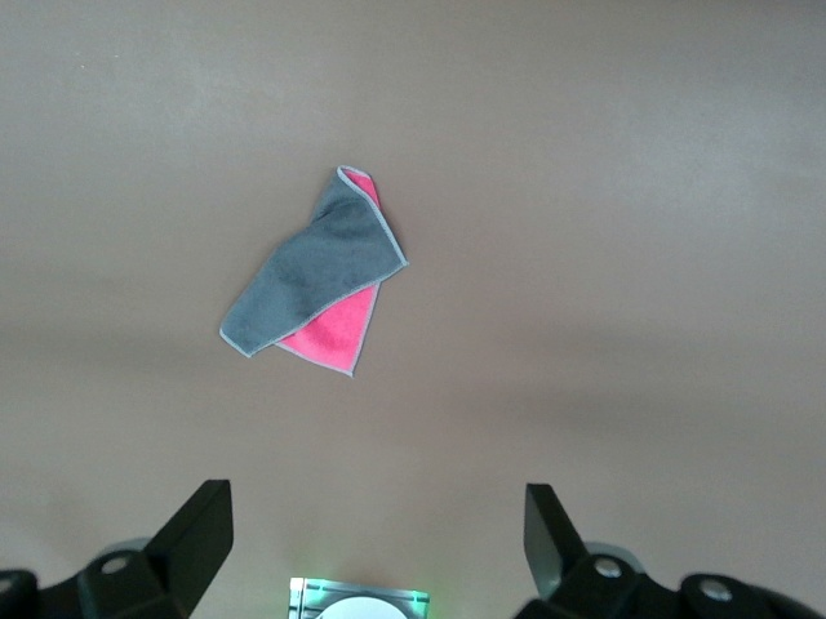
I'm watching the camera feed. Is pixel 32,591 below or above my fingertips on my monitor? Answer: Pixel 32,591 appears below the fingertips in the image.
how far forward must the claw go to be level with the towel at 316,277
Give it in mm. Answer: The towel at 316,277 is 435 millimeters ahead.
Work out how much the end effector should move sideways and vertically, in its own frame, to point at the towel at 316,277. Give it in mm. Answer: The gripper should go 102 millimeters to the left and 50 millimeters up.
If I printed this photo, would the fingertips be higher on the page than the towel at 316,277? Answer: No.
